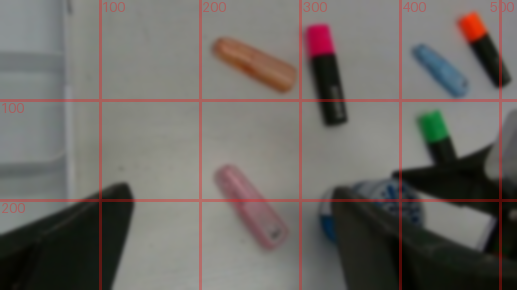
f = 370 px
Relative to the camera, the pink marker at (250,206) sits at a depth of 0.320 m.
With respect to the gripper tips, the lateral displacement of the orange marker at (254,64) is 0.014 m right.
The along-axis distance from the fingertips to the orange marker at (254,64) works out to 0.202 m.
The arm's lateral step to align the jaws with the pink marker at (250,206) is 0.011 m right.
